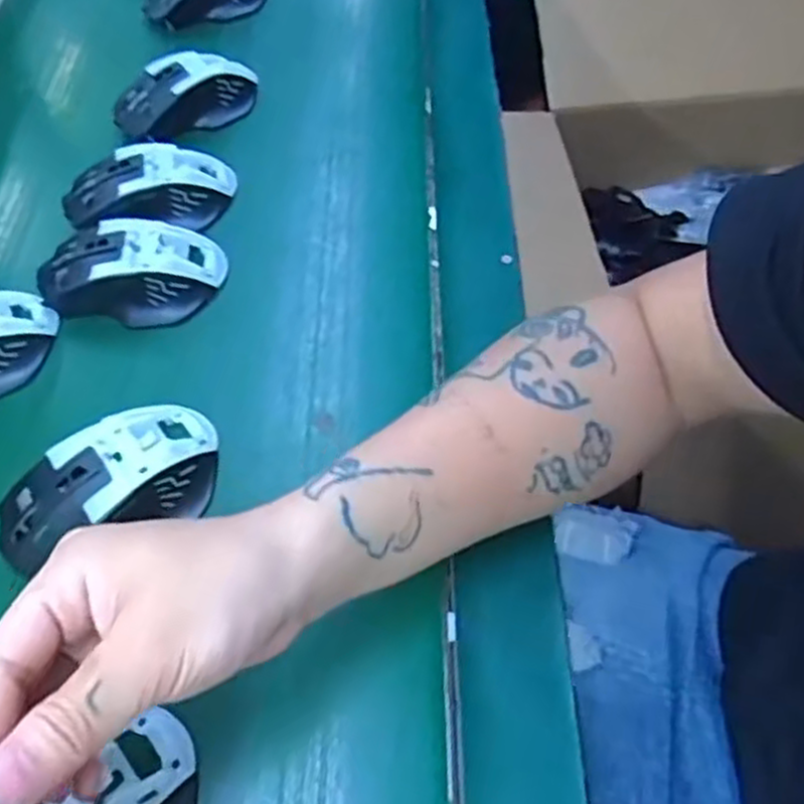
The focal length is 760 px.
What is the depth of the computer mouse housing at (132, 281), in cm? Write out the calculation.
Opposite edges: (45, 261), (222, 288)
True span ≈ 11.2 cm
Span in the image = √((222 - 45)² + (288 - 261)²) = 179 px
Depth = focal length · true span / span in the image = 760 · 11.2 / 179 = 47.6 cm
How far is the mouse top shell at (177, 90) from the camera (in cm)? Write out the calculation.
Opposite edges: (113, 110), (258, 77)
True span ≈ 11.5 cm
Span in the image = √((258 - 113)² + (110 - 77)²) = 149 px
Depth = focal length · true span / span in the image = 760 · 11.5 / 149 = 58.7 cm
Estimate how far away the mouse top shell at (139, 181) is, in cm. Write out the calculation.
Opposite edges: (71, 185), (237, 189)
True span ≈ 11.3 cm
Span in the image = √((237 - 71)² + (189 - 185)²) = 166 px
Depth = focal length · true span / span in the image = 760 · 11.3 / 166 = 51.7 cm
